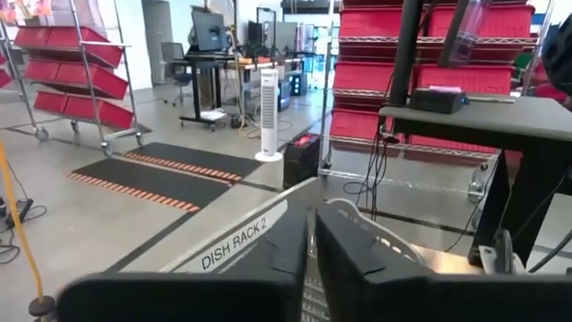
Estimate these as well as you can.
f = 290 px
Find the real distance, not the image one, between the spot at (501,166) and the spot at (356,161). (in inches) Roughly is fine. ~56 inches
Compare the depth of the spot at (412,25) and the spot at (356,161). Which is farther? the spot at (356,161)
Compute the depth of the spot at (46,240) in camera coordinates. (in inches) Roughly is fine. ~67 inches
What depth does the camera see the spot at (224,53) at? (in inches) Roughly is fine. ~145 inches
Distance of the spot at (292,190) from the lens? (in inches) Roughly is fine. ~8 inches
From this vantage point, how far off is the spot at (483,251)? (in inches) Roughly is fine. ~16 inches
How long would a straight line from the spot at (292,190) to the spot at (412,25) be? (in inches) Roughly is fine. ~28 inches
Guess how far the spot at (501,166) is from the lens. (in inches) Roughly is fine. ~41 inches
